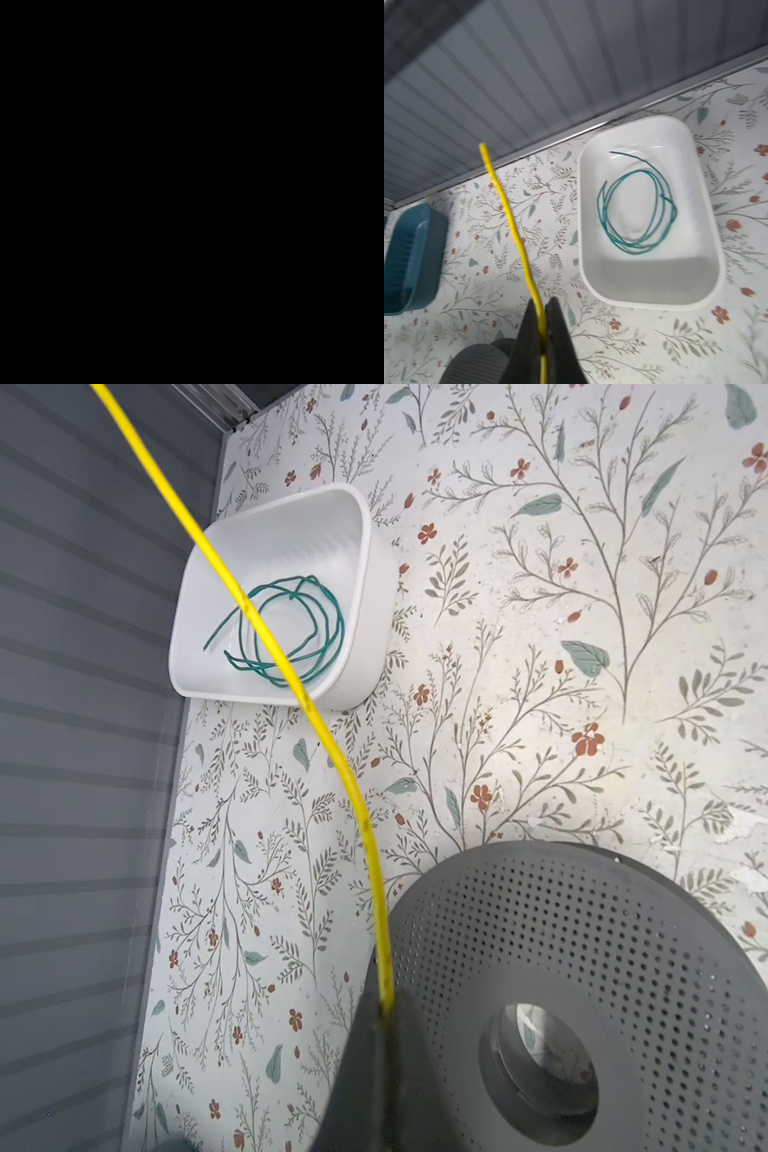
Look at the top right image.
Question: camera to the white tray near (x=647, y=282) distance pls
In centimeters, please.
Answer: ~30 cm

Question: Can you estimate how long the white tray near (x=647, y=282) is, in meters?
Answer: ~0.24 m

